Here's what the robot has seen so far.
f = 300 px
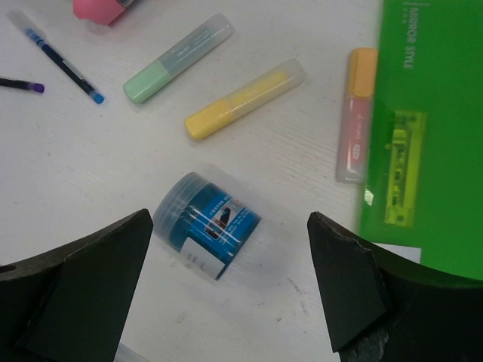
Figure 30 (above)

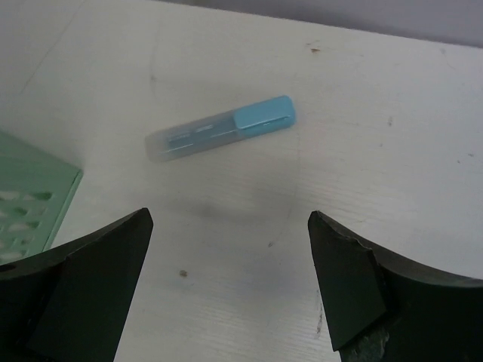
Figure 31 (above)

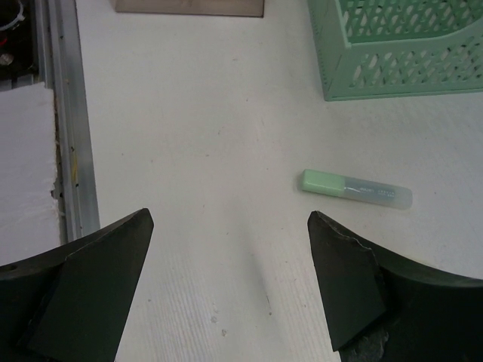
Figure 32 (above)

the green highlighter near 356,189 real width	0.023 meters.
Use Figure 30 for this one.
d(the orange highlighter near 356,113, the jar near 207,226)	0.159 meters.
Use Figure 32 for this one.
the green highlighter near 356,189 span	0.121 meters.
